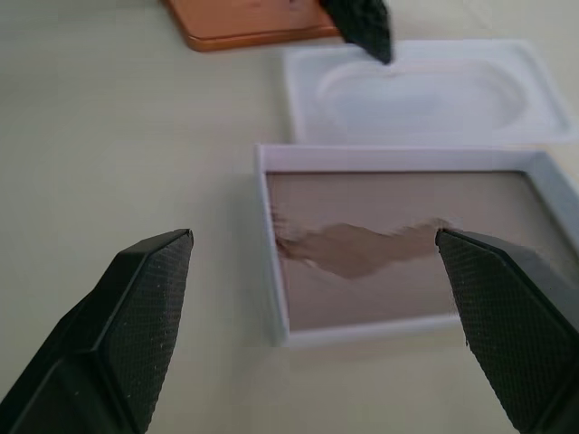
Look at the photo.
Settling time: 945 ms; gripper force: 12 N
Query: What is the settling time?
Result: The settling time is 945 ms.
Query: Give me the range from the camera to the surface at (533, 278).
Result: 6.5 centimeters from the camera.
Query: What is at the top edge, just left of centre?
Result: A flat orange-brown object with rounded corners
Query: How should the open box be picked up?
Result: Grip one of its raised sides gently and keep it level.
Query: Determine whether the box @ (312, 280) is positioned farther from the camera than the surface at (336, 160).
Result: no
Query: Compared with the surface at (274, 165), is the surface at (317, 314) closer to the camera?
Result: yes
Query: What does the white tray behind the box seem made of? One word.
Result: Plastic
